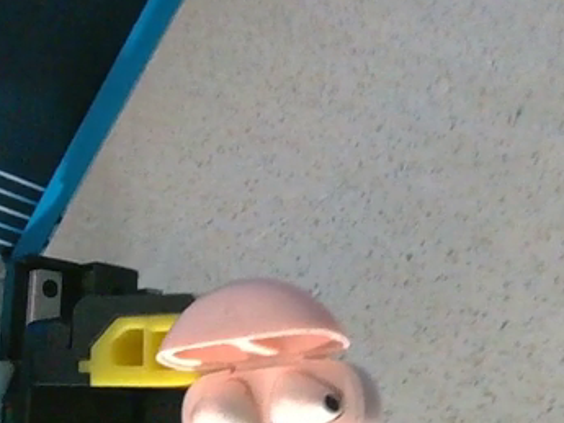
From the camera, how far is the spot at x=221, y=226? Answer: 505 millimetres
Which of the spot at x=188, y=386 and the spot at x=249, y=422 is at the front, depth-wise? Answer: the spot at x=249, y=422
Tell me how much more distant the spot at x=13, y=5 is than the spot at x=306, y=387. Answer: 500 millimetres
